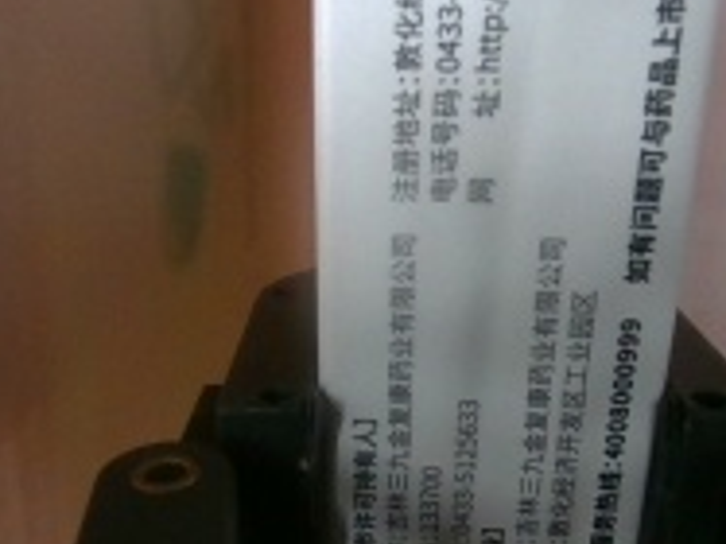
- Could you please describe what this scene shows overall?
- A white, flat-sided item printed with dark Chinese text and numbers stands between black gripper parts, with its writing turned sideways. Behind it is a blurry brownish-orange surface with a faint greenish smudge on the left.
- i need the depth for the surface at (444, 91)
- 0.067 metres.
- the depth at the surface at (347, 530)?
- 0.081 metres.
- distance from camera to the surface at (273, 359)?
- 0.085 metres.
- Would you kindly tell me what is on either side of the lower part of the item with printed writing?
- Black gripper parts are on either side of it.
